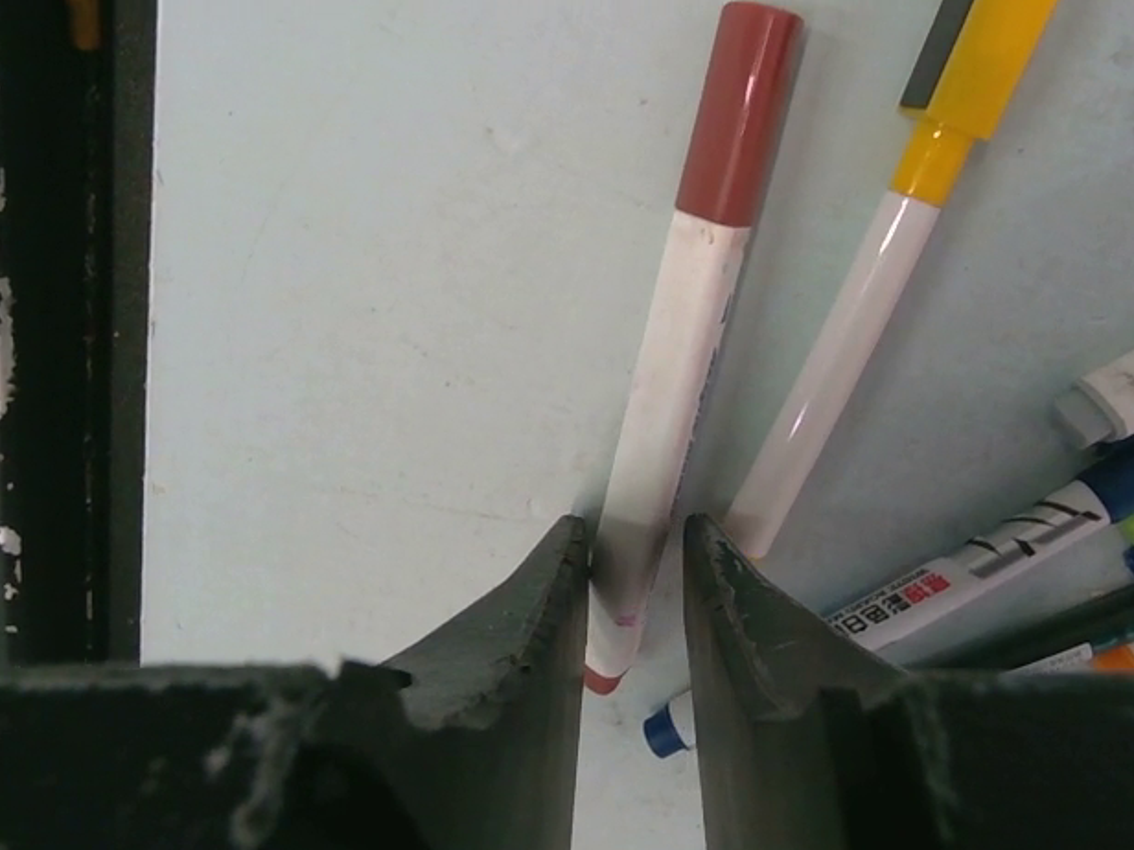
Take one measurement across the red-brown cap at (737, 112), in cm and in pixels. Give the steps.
True size ≈ 1.2 cm
Edge pixels: (700, 104), (781, 123)
Size in the image = sqrt((781 - 700)^2 + (123 - 104)^2) = 83 px
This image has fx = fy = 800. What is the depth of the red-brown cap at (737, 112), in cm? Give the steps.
Depth = focal length * true size / size in the image = 800 * 1.2 / 83 = 11.6 cm
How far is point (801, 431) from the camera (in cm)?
14.0
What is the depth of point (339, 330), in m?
0.133
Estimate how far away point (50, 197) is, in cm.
12.2
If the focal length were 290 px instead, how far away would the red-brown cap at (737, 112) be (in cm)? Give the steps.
Depth = focal length * true size / size in the image = 290 * 1.2 / 83 = 4.2 cm
